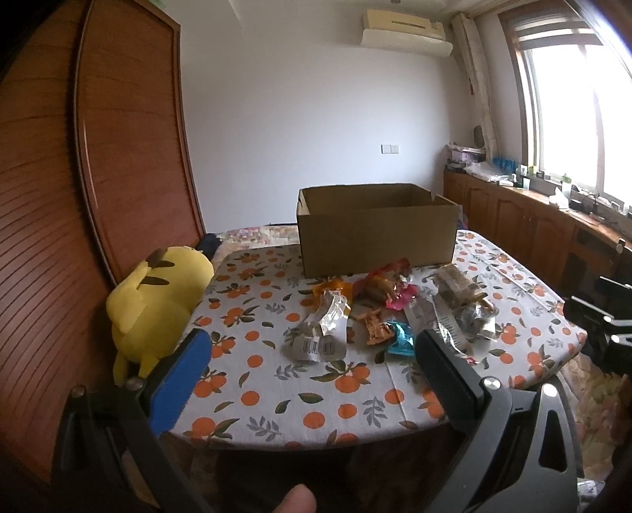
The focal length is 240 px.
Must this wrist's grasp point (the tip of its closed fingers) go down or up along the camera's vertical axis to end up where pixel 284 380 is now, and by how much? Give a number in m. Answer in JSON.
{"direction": "down", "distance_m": 0.102}

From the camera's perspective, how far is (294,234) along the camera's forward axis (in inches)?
54.82

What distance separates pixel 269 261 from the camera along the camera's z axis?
0.526 metres

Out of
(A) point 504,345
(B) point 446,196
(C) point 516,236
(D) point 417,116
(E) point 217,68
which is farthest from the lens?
(B) point 446,196

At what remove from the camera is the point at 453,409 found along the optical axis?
6.7 centimetres

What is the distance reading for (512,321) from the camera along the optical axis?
0.274m

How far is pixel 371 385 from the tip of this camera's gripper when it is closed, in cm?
15.8

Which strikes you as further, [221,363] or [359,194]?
[359,194]

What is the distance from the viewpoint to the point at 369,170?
2094mm

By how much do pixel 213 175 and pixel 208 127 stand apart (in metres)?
0.472

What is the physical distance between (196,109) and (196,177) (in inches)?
26.46

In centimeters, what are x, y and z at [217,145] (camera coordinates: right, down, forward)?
(-88.3, -105.5, 191.0)

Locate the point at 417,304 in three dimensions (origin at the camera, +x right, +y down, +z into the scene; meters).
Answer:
(0.151, 0.063, 0.329)

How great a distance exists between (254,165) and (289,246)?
1.725 meters

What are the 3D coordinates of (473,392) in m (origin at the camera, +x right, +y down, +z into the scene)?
(0.054, 0.044, 0.060)

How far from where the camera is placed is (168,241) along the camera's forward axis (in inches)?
35.43

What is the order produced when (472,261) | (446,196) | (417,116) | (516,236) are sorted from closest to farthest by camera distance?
(472,261) → (516,236) → (417,116) → (446,196)

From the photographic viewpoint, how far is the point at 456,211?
396mm

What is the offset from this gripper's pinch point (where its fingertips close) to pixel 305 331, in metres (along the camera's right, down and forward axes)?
(-0.011, 0.056, 0.175)

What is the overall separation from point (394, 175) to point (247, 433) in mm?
2319

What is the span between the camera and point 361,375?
9.84 inches

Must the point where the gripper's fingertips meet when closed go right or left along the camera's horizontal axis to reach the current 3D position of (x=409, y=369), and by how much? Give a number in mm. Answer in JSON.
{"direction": "right", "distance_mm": 111}

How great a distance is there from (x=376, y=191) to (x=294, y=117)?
5.498 feet

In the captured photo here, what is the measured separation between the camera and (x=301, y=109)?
5.963 ft

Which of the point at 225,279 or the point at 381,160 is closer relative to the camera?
the point at 225,279

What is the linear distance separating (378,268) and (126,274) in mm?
740

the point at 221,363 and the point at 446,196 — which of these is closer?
the point at 221,363
